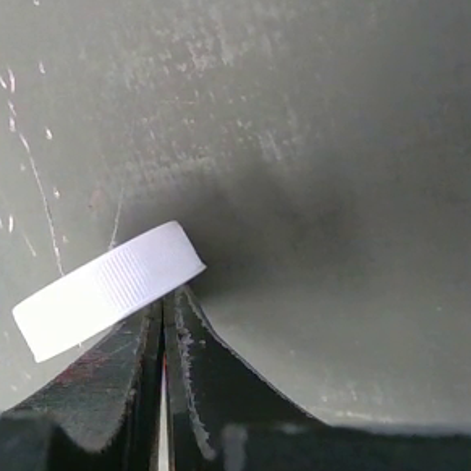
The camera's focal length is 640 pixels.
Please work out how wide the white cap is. Roughly 0.012 m
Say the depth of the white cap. Roughly 0.116 m
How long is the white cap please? Roughly 0.038 m
